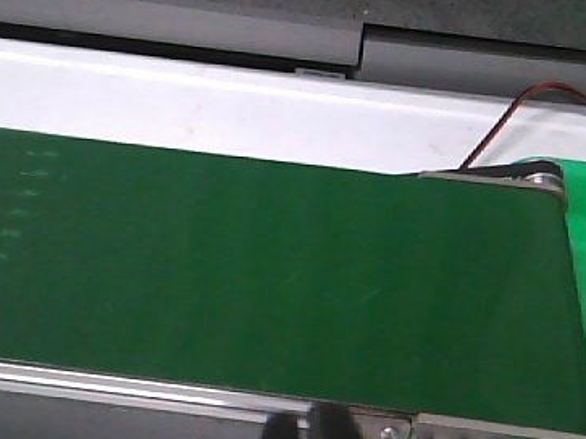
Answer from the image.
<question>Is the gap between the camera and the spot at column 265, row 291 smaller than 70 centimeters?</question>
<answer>Yes.</answer>
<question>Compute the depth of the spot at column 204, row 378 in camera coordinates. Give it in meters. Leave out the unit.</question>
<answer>0.328</answer>
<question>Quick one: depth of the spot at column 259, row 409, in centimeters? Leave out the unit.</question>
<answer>32.4</answer>
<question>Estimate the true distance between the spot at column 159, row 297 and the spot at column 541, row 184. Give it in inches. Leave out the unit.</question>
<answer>8.3</answer>
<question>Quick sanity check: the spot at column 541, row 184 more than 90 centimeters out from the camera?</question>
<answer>No.</answer>
